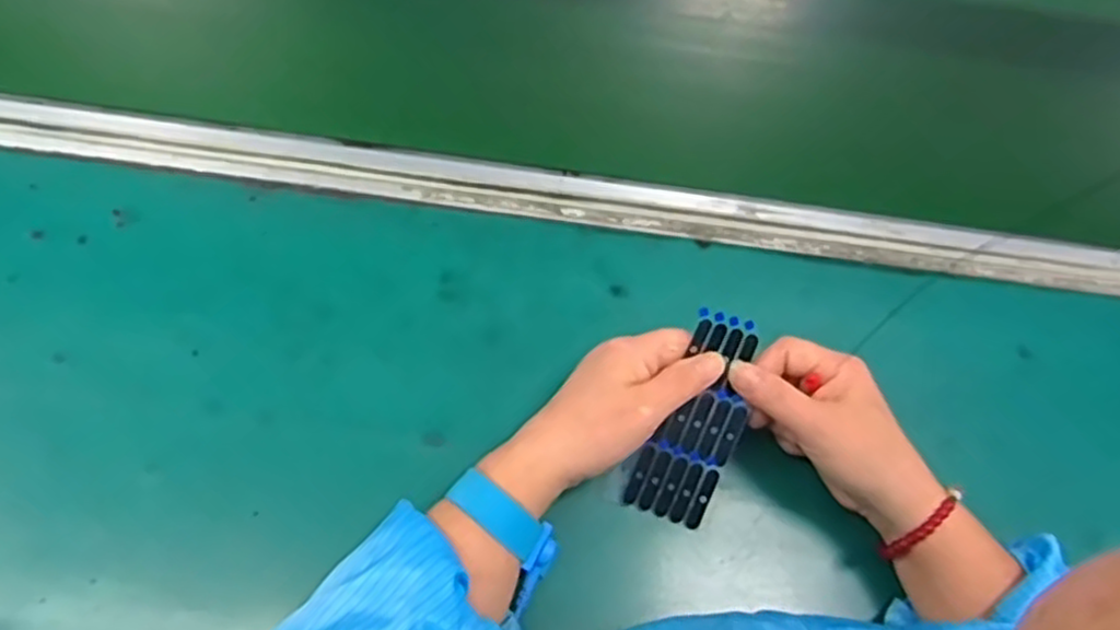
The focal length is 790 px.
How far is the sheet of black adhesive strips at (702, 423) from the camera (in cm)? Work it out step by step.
Edges: (749, 320), (656, 516)
Actual size ≈ 12.2 cm
Size in pixels = √((749 - 656)² + (516 - 320)²) = 217 px
Depth = focal length · actual size / size in pixels = 790 · 12.2 / 217 = 44.4 cm
